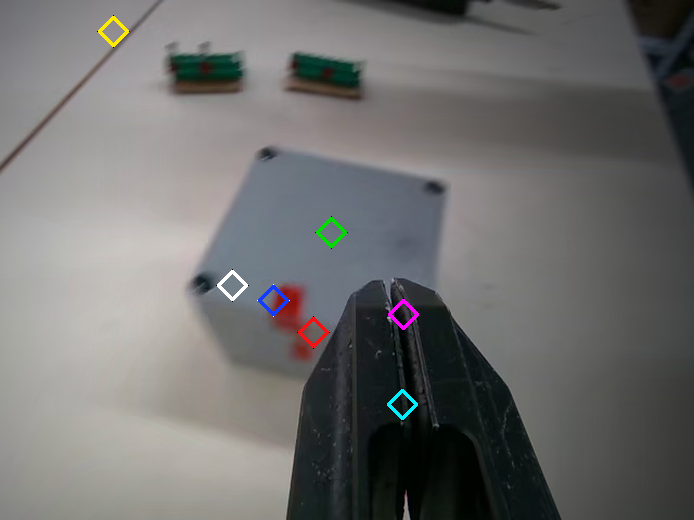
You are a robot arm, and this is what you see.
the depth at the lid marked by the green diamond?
About 15 centimeters from the camera.

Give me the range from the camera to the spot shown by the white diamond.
It's roughly 13 centimeters from the lens.

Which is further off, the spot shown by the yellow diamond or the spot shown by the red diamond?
The spot shown by the yellow diamond is further away.

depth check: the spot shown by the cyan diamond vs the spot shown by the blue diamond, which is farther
The spot shown by the blue diamond is the farther one.

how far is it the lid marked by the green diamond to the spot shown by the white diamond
It's about 4 centimeters.

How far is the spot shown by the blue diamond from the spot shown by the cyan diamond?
roughly 7 centimeters

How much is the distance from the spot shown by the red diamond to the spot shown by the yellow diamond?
I'd say 30 centimeters.

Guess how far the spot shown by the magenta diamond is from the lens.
I'd estimate 8 centimeters.

